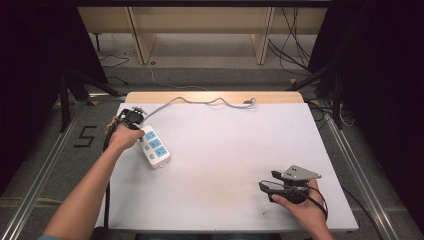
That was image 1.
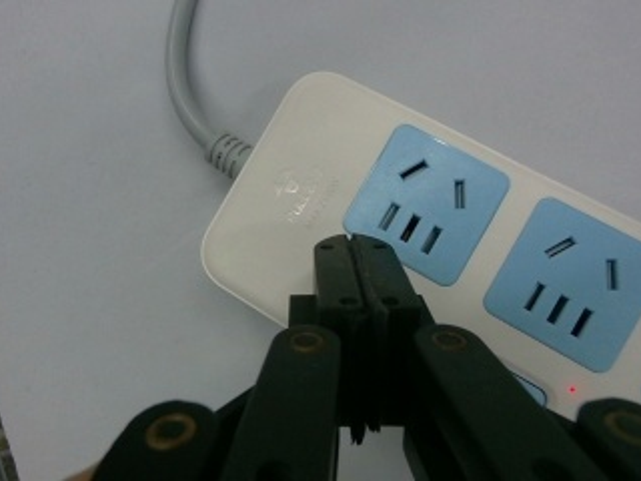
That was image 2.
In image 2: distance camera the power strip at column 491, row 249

11.5 cm

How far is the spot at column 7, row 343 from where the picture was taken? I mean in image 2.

16.3 cm

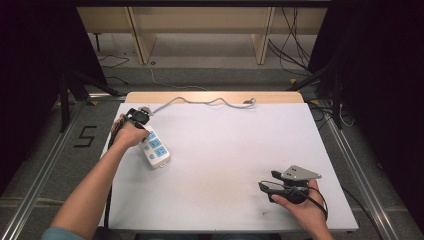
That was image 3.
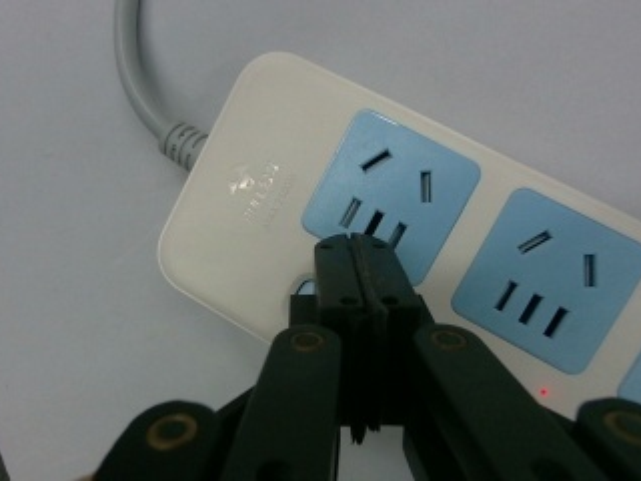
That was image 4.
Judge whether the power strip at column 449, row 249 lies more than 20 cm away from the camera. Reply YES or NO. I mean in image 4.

NO

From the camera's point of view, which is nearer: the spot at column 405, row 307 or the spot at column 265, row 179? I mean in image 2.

the spot at column 405, row 307

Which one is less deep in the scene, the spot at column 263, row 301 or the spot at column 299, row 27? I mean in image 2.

the spot at column 263, row 301

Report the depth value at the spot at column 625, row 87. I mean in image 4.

12.9 cm

